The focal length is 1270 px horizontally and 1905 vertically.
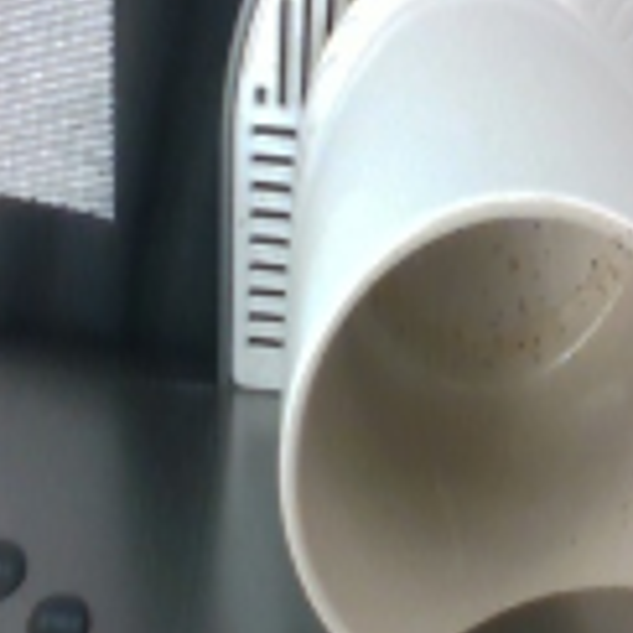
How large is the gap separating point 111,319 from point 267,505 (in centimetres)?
7.2

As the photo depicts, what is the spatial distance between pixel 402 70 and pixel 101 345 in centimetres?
13.4

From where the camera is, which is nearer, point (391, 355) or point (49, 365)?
point (391, 355)

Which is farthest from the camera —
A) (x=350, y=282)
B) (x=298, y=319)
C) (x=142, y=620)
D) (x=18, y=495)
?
(x=18, y=495)

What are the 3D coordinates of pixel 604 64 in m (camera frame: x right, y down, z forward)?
(0.063, -0.037, 0.280)

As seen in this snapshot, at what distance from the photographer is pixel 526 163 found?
9.57 inches

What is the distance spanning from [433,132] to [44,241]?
0.16 m

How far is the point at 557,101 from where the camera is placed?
262 mm

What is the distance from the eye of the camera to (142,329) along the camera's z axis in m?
0.38

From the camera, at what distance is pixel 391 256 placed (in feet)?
0.79

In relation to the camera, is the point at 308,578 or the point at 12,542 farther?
the point at 12,542

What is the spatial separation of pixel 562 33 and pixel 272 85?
0.08 m

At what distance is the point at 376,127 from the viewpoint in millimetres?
274

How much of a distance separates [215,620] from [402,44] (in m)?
0.10

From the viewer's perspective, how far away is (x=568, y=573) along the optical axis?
302 millimetres

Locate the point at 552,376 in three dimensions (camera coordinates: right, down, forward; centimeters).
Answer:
(6.4, 1.1, 34.0)

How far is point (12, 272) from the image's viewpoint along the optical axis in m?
0.38

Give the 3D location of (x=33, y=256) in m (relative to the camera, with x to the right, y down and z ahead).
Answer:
(-0.082, -0.011, 0.379)

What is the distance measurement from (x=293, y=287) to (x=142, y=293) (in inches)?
4.11

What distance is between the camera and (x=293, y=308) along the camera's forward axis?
0.28 metres

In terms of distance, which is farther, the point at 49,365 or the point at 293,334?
the point at 49,365

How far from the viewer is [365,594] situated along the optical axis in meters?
0.29

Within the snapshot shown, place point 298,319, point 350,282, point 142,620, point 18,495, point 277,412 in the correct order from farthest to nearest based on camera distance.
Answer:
point 277,412 > point 18,495 > point 142,620 > point 298,319 > point 350,282
